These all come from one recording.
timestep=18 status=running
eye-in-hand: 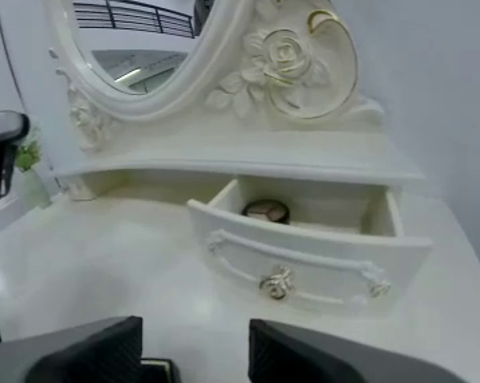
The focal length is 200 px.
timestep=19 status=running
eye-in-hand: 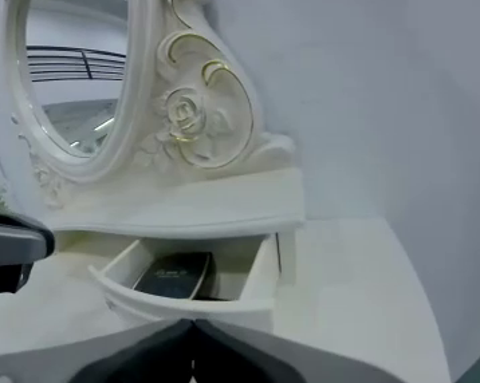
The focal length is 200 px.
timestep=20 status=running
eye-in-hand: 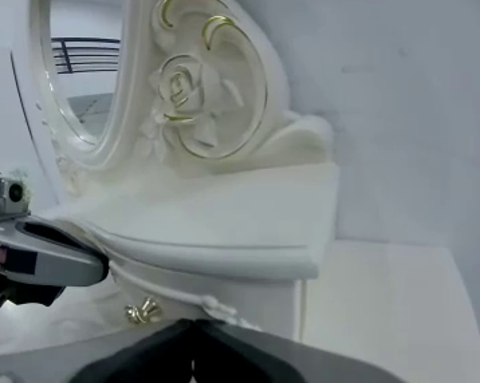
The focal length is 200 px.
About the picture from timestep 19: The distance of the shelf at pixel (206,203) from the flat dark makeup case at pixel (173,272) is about 78 millimetres.
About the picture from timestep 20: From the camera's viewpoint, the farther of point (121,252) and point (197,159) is point (197,159).
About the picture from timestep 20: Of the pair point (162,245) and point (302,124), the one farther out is point (302,124).
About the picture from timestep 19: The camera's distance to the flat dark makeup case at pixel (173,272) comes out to 181 millimetres.
